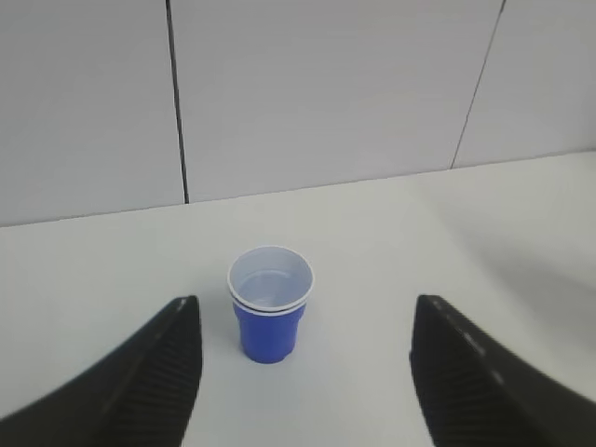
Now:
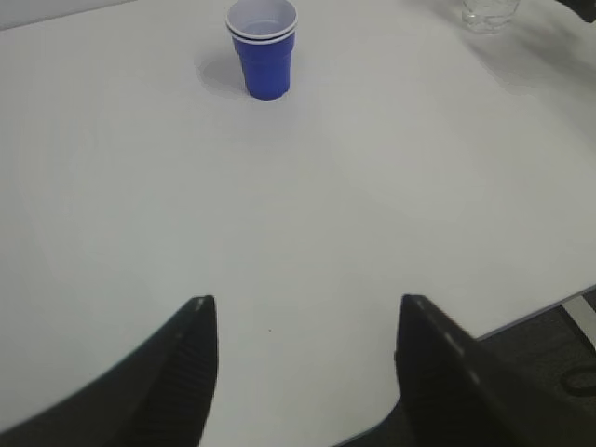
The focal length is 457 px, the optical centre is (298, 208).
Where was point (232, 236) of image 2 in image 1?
out of view
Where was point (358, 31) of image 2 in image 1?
[379, 275]
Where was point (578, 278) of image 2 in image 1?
out of view
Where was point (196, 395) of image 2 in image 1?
on the gripper
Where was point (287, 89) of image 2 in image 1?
[291, 350]
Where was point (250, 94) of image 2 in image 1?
[246, 354]
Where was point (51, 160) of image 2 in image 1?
out of view
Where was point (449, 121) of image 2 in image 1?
hidden
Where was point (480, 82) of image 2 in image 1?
hidden
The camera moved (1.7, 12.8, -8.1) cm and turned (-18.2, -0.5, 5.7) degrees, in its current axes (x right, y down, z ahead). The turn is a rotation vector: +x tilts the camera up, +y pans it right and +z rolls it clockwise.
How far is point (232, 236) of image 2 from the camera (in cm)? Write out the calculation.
In image 1: out of view, so can't triangulate
Estimated depth ≈ 41.1 cm
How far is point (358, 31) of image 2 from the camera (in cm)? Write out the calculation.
In image 1: (379, 275)
Lens distortion: small
With the camera's turn undone = (379, 275) rotated by (18.2, 0.5, -5.7) degrees = (383, 120)
Parallax in y = 120 - 31 = 89 px
Pixels from centre = 120 - 208 = -88 px
Depth = (focal length × move down - pixels from centre × move ahead) / parallax = (457 × 12.8 - (-88) × (-8.1)) / 89 = (5849.6 - 712.8) / 89 = 5136.8 / 89 = 57.7 cm
